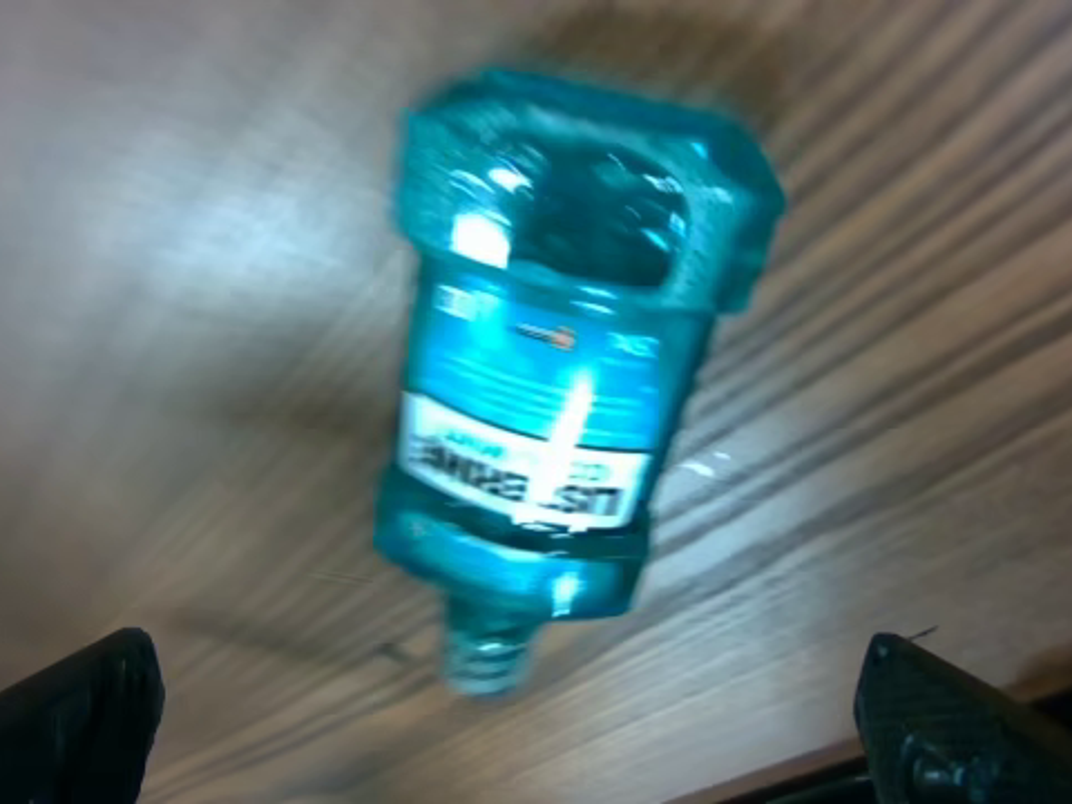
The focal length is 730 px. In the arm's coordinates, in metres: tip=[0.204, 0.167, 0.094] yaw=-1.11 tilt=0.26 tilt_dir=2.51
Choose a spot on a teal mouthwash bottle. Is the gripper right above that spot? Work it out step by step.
Teal mouthwash bottle: at (592, 199)
Going straight down, the gripper lands at: (589, 392)
Error right in the picture ≈ -0.002 m
Error up in the picture ≈ 0.040 m
Picture right, in the arm's axes = (cos(yaw), sin(yaw)) = (cos(-1.11), sin(-1.11)) = (0.445, -0.896)
Picture up, in the arm's axes = (-sin(yaw), cos(yaw)) = (0.896, 0.445)
Move = error right * picture right + error up * picture up = -0.002 * (0.445, -0.896) + 0.040 * (0.896, 0.445) = (0.035, 0.020) m
New position = tip + move = (0.204, 0.167) + (0.035, 0.020) = (0.239, 0.187) m
Length of the move = sqrt(0.035^2 + 0.020^2) = 0.040 m
Lined up (within 0.02 m)? 0.040 >= 0.02, so no
